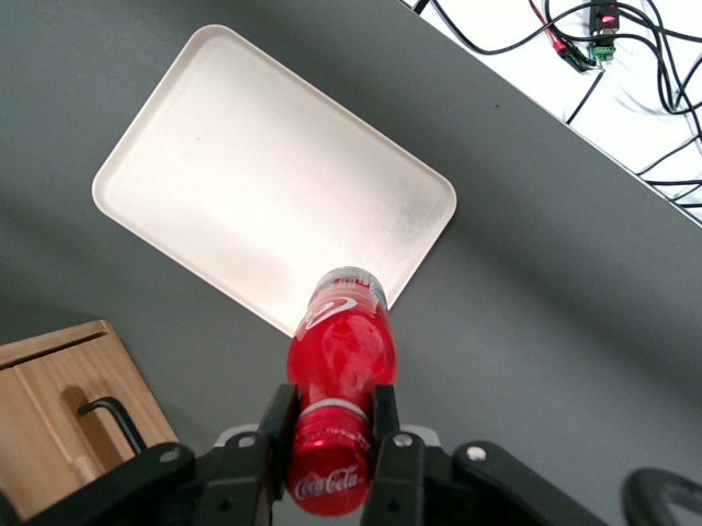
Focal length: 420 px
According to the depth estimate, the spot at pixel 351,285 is 21.8 centimeters from the camera.
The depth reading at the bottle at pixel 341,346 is 16.1 centimeters.
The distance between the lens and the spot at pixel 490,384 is 54.3 centimeters.
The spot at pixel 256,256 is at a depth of 52.1 centimeters.
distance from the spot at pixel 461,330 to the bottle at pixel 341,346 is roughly 40.6 centimeters
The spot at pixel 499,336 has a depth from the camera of 54.2 centimeters.
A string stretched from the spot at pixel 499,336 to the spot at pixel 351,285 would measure 38.3 centimeters.
